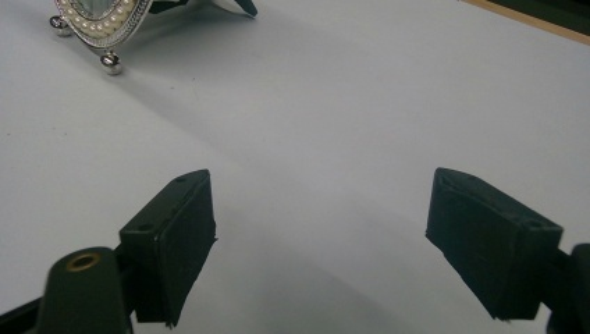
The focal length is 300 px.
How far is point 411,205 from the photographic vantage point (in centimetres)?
15.6

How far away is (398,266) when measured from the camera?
0.134m

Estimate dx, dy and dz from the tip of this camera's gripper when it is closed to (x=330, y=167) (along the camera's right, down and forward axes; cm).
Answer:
(1.1, -0.6, 5.1)

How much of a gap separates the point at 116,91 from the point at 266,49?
10.6cm

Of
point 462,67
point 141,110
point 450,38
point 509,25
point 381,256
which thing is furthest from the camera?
point 509,25

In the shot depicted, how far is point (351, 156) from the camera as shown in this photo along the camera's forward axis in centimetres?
17.1

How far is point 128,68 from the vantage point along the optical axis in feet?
0.624

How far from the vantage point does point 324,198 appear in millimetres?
151

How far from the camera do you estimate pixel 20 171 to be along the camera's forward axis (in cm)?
13.6

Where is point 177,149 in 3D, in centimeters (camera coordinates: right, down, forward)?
(-6.1, -0.9, 15.6)

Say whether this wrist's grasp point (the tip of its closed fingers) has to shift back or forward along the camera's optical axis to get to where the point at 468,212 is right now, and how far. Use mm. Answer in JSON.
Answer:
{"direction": "back", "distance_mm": 35}

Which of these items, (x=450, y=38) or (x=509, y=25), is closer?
(x=450, y=38)

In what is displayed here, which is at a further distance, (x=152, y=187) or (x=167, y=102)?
(x=167, y=102)

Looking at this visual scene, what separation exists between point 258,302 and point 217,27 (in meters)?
0.205

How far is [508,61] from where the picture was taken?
0.879 feet

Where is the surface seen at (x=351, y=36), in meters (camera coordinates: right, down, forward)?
(0.048, -0.110, 0.255)

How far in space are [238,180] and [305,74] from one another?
102 mm

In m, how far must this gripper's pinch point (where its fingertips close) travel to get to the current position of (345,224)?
0.040

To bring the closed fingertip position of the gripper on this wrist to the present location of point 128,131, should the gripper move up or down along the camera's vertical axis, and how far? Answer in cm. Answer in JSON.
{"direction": "up", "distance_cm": 2.5}

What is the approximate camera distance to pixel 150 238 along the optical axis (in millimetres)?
62

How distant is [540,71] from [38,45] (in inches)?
15.32

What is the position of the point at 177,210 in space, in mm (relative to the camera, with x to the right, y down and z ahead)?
(-28, 10, 71)

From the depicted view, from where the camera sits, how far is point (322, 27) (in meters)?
0.258

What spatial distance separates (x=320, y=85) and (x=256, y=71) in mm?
45

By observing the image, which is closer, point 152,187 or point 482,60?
point 152,187

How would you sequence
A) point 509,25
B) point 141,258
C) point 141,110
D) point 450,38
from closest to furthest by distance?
point 141,258 < point 141,110 < point 450,38 < point 509,25

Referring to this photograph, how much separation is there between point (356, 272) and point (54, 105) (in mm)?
179
